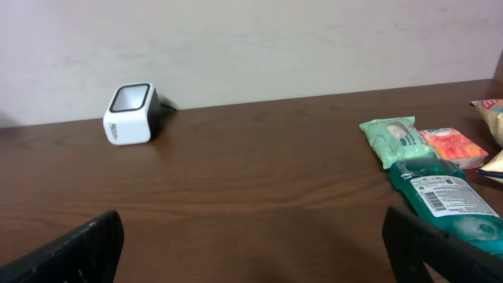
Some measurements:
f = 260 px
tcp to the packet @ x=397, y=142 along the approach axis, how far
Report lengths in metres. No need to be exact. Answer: 0.26 metres
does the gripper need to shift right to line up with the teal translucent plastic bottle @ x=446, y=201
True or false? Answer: true
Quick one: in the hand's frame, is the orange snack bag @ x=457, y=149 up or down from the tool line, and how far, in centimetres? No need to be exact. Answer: down 9 centimetres
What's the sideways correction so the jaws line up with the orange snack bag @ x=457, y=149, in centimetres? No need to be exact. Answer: right 29 centimetres
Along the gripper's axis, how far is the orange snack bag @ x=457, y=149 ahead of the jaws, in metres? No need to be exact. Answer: 0.24 metres
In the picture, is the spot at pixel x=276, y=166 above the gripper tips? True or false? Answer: true
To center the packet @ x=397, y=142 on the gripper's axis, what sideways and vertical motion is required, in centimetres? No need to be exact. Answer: right 21 centimetres; down 9 centimetres
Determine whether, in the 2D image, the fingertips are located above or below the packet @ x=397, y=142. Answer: below
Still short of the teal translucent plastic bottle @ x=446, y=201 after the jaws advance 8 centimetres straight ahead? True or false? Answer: true
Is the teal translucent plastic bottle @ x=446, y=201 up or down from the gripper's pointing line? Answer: down
